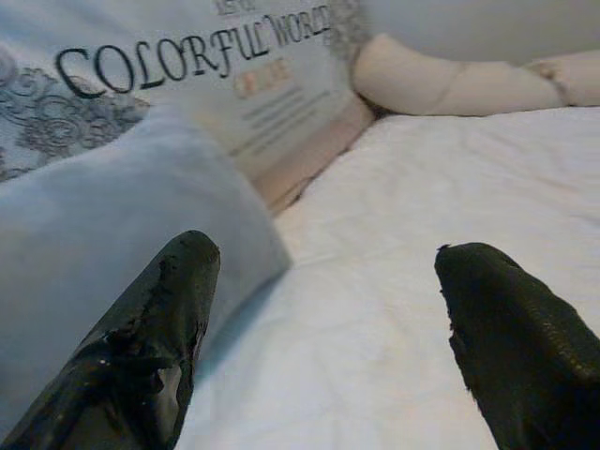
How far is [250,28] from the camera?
691 millimetres

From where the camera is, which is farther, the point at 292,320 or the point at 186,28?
the point at 186,28

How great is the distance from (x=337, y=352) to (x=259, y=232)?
0.533ft

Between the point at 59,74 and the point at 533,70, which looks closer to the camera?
the point at 59,74

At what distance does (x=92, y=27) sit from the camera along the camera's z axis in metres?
0.459

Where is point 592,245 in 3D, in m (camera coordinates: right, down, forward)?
(0.356, 0.029, 0.459)

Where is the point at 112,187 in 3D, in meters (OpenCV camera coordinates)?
(-0.167, -0.031, 0.340)

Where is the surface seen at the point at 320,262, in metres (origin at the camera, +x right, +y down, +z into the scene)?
(0.029, 0.056, 0.525)

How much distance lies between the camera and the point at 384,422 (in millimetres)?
311

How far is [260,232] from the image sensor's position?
0.454 m

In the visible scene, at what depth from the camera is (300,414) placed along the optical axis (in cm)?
33.0

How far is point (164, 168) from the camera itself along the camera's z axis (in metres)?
0.380

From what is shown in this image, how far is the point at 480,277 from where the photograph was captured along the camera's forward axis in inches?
3.25

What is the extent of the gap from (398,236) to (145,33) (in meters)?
0.448

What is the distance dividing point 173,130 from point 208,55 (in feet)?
0.813

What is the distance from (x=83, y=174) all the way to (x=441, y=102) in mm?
875

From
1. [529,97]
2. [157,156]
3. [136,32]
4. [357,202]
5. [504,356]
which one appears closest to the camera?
[504,356]

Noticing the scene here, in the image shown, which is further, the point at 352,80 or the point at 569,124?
the point at 352,80

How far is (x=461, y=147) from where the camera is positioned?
0.787 meters

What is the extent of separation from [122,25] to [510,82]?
85.5 cm

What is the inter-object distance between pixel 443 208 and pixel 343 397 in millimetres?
361

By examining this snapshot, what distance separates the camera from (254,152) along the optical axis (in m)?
0.681

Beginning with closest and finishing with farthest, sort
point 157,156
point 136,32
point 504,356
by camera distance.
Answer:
point 504,356
point 157,156
point 136,32
